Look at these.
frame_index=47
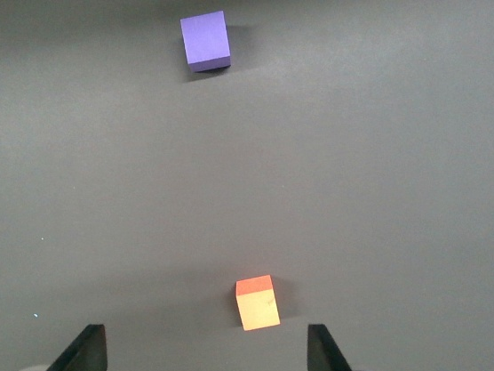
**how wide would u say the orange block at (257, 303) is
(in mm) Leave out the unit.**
63

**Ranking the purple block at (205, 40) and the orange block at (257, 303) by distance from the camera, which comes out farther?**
orange block

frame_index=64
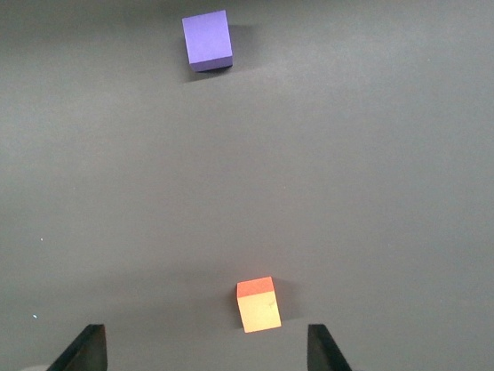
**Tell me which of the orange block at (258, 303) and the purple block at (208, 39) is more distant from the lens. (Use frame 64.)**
orange block

